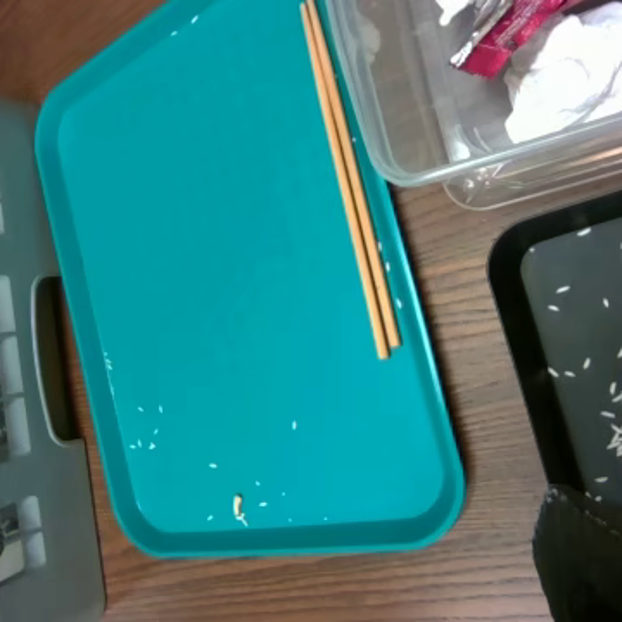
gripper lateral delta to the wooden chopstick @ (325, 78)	0.037 meters to the right.
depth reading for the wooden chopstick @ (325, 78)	0.364 meters.
